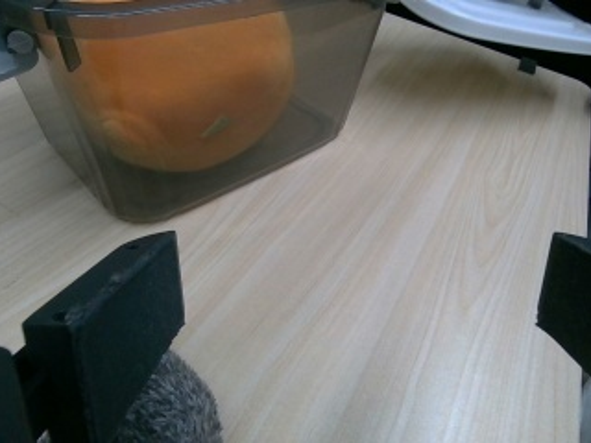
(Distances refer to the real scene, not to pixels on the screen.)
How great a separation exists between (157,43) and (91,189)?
0.376ft

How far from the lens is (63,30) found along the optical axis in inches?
5.70

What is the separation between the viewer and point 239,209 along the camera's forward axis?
26.4 centimetres

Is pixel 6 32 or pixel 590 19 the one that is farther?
pixel 590 19

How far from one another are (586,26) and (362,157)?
0.28 meters

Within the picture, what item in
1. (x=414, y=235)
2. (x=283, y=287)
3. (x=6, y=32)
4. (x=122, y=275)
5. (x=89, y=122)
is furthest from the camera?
(x=414, y=235)

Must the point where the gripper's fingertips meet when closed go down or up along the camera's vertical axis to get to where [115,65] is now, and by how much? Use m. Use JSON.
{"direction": "up", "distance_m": 0.071}

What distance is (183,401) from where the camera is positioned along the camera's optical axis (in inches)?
5.90

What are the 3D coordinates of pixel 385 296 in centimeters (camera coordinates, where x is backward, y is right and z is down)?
(-22.9, 5.2, 4.3)

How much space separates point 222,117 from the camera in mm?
225

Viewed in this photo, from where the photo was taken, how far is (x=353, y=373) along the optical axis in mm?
195

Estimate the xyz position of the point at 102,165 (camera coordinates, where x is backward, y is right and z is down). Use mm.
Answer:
(-210, -97, -29)

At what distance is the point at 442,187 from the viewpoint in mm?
303

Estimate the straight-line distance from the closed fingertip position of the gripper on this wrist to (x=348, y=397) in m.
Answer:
0.11

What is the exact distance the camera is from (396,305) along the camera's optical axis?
225 millimetres

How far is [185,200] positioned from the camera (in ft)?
0.82

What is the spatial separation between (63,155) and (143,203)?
73mm

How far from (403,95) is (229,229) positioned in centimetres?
24.8

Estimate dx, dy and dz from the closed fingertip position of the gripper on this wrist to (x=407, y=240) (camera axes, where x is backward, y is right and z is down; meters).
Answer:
(-0.148, 0.056, 0.005)

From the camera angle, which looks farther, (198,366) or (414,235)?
(414,235)

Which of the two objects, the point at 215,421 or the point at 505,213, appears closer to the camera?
the point at 215,421

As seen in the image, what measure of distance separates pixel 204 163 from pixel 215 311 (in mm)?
86

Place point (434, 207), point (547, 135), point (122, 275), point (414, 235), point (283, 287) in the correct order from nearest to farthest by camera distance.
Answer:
point (122, 275) → point (283, 287) → point (414, 235) → point (434, 207) → point (547, 135)

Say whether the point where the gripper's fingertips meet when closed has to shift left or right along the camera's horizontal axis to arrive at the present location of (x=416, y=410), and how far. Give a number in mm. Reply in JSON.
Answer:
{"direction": "right", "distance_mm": 39}

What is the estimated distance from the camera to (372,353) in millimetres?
204

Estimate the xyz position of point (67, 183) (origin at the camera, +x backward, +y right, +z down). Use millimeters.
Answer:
(-265, -144, -24)
